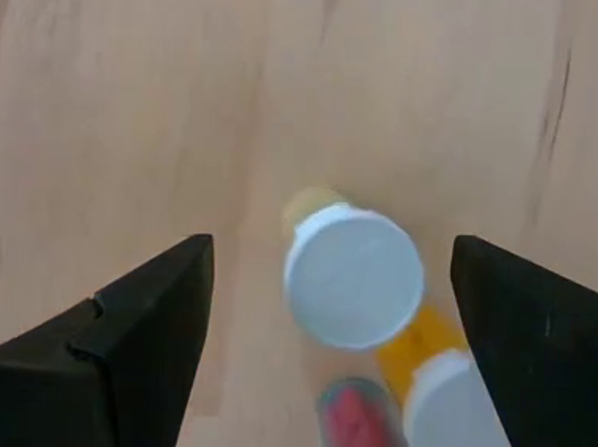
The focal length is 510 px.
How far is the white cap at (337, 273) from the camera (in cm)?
9.8
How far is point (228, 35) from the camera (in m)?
0.156
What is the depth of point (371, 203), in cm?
16.5
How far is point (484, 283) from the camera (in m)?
0.092
